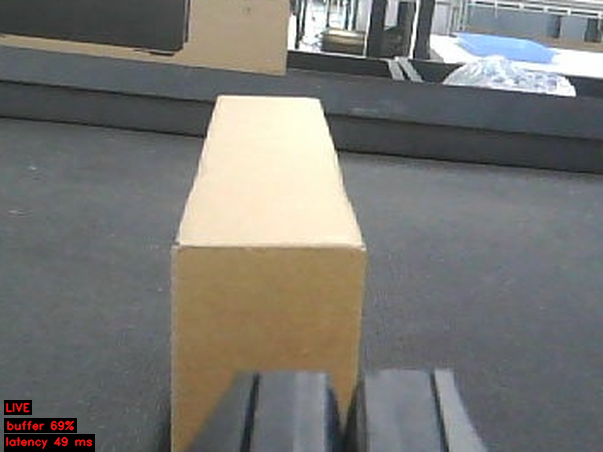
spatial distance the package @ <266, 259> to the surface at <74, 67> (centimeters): 76.2
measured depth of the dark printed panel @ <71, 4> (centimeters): 93.2
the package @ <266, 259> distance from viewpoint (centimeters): 22.9
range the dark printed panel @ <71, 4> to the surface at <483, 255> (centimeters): 54.1
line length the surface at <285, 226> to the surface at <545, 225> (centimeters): 57.7
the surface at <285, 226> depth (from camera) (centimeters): 24.2
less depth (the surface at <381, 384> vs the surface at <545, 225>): surface at <381, 384>
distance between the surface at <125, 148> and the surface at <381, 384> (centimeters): 79.6
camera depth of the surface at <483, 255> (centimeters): 68.4
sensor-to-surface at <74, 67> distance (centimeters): 93.0
